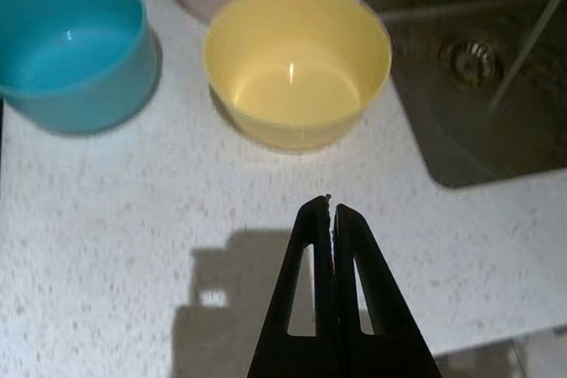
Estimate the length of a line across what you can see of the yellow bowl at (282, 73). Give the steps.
Physical size ≈ 12.6 cm
Endpoints: (207, 73), (389, 73)
Size in the image = 389 - 207 = 182 px
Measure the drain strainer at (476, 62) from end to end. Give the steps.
Physical size ≈ 5.2 cm
Endpoints: (439, 62), (500, 62)
Size in the image = 500 - 439 = 61 px
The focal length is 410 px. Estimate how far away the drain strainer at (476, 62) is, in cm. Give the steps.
Depth = focal length · physical size / size in the image = 410 · 5.2 / 61 = 35.0 cm
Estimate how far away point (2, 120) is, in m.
0.307
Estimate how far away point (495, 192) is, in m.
0.293
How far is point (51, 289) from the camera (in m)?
0.262
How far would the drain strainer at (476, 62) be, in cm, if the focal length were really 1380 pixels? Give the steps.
Depth = focal length · physical size / size in the image = 1380 · 5.2 / 61 = 117.6 cm
